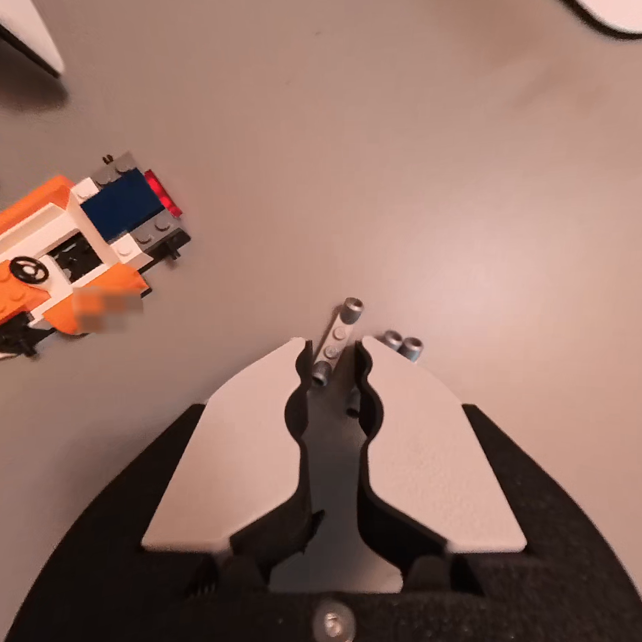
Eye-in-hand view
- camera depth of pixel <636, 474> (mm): 146
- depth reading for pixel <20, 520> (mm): 142
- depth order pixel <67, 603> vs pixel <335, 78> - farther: pixel <335, 78>
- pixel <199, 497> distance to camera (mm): 68
